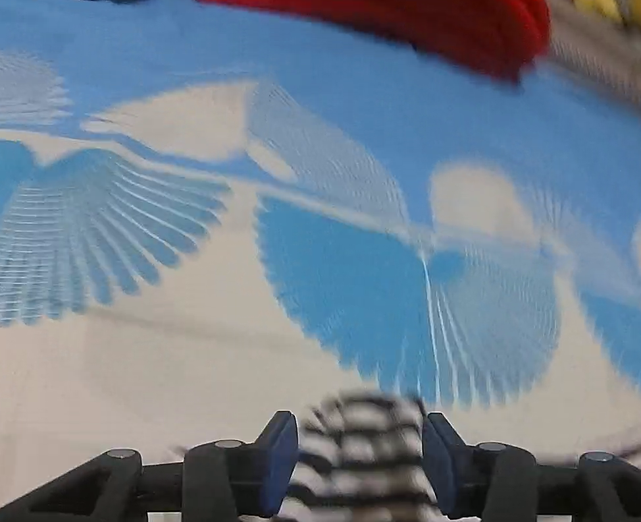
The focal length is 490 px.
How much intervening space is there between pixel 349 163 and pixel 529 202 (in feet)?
0.70

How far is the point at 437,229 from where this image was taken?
1.330ft

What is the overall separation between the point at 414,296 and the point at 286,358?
11.4 centimetres

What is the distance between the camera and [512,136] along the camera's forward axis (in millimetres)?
606

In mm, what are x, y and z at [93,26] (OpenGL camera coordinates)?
(-263, 270, -471)

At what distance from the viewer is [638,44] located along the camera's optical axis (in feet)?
3.82

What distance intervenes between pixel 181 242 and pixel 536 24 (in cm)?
67.0

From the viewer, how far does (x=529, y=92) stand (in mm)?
770

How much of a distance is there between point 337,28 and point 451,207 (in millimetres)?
378

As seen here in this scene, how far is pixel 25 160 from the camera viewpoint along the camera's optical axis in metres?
0.30

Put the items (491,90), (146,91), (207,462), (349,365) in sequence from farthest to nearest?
(491,90) → (146,91) → (349,365) → (207,462)

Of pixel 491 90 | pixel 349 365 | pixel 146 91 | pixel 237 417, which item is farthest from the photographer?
pixel 491 90

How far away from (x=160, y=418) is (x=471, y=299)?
24.3 cm

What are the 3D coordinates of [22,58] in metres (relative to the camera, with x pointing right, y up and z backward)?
(-0.300, 0.207, -0.392)

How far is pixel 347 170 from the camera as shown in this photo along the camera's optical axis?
0.42 meters

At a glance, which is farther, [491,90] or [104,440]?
[491,90]

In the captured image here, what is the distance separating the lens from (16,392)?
20.5 cm

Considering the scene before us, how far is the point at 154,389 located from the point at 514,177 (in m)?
0.45

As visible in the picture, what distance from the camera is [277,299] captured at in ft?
0.98

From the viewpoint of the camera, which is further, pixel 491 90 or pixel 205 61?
pixel 491 90

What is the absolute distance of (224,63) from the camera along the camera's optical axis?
478 millimetres

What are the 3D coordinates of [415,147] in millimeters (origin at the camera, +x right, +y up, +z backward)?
(96, 117, -488)

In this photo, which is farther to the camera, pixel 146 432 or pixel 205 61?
pixel 205 61
